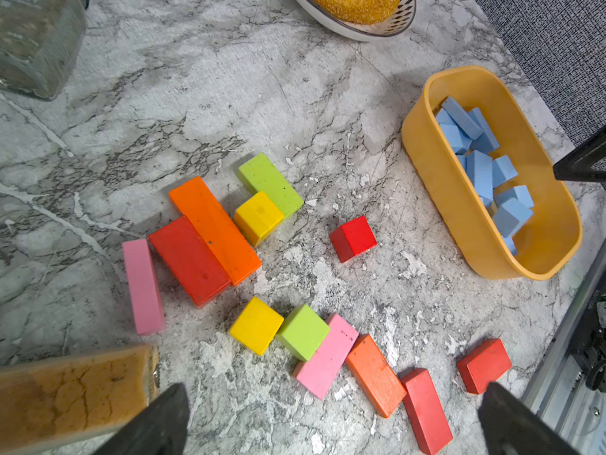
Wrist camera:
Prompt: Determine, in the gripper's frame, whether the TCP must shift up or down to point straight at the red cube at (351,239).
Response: down

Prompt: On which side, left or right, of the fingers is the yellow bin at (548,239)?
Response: right

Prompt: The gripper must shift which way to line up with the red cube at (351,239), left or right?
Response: right

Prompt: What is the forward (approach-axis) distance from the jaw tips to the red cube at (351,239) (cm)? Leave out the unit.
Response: 17.1

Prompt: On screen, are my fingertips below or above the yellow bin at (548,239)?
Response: below

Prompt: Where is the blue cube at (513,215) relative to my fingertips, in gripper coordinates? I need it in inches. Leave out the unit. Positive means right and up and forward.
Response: (8.7, -2.4, 10.4)

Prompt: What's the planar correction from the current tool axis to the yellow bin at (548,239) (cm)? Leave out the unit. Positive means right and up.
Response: (27.3, -9.0)

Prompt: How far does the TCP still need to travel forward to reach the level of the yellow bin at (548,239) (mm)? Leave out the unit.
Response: 262

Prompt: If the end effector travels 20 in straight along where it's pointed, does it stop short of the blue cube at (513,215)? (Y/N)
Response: N

